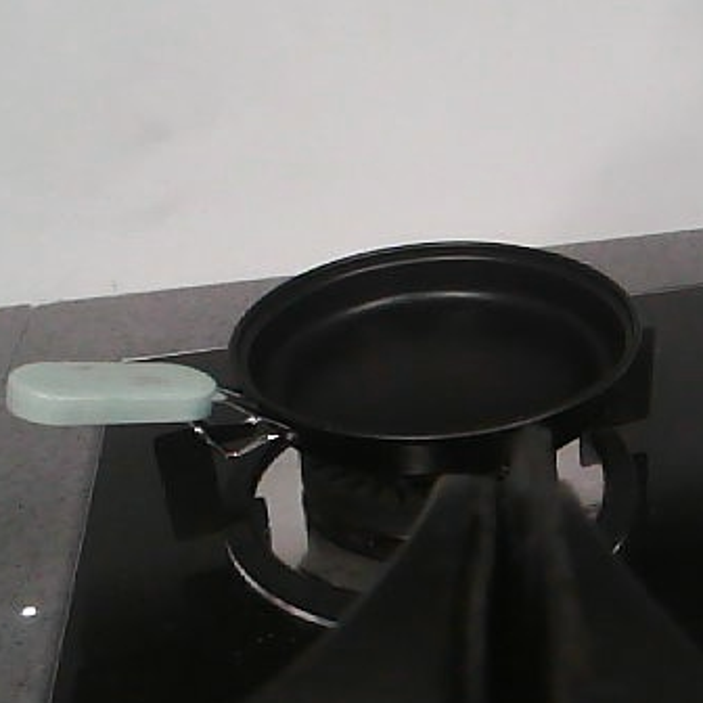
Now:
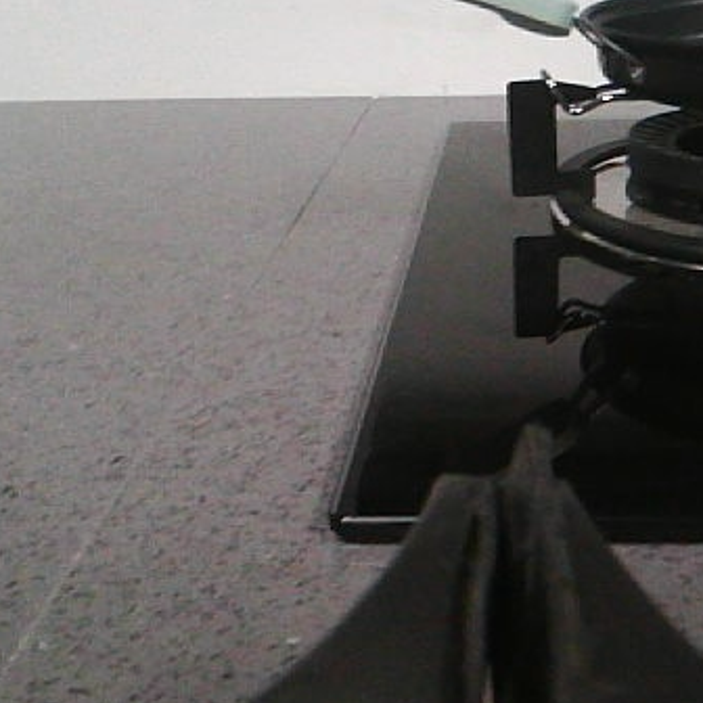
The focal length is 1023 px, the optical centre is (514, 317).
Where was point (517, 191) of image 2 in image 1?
[181, 537]
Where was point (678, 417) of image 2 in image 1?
out of view
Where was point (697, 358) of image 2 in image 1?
out of view
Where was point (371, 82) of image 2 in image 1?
[27, 291]
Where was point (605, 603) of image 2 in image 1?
on the gripper
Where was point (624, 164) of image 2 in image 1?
[301, 463]
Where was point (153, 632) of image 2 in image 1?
out of view
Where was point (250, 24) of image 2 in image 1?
out of view
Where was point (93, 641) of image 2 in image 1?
out of view
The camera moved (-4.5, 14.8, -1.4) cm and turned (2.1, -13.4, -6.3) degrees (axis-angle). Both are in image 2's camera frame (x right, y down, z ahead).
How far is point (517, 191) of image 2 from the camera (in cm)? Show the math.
In image 1: (181, 537)
Lens distortion: small
Corrected for the turn = (181, 537) rotated by (-2.1, 13.4, 6.3) degrees = (406, 541)
Shift in y = 541 − 191 = 350 px
Pixels from centre = 541 − 317 = 224 px
Depth = (focal length × move down − pixels from centre × move ahead) / shift = (1023 × 14.8 − 224 × (-1.4)) / 350 = (15140.4 − (-313.6)) / 350 = 15454 / 350 = 44.2 cm
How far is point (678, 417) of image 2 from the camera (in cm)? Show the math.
In image 1: out of view, so can't triangulate
Estimated depth ≈ 30.0 cm
